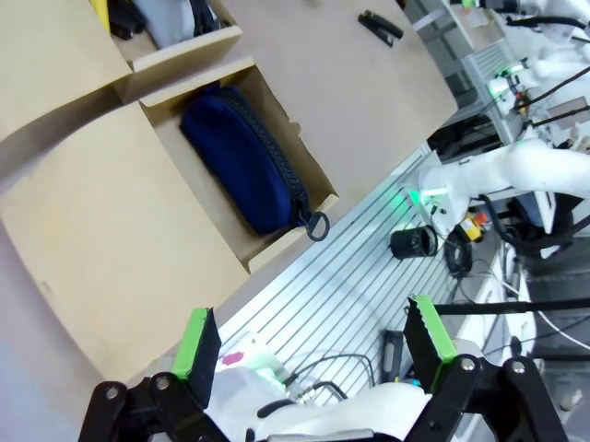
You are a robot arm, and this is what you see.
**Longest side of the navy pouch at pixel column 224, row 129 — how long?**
approximately 22.0 centimetres

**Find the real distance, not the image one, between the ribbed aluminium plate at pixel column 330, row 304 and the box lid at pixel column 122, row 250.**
approximately 51.3 centimetres

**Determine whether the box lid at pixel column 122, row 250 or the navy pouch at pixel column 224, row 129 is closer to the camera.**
the box lid

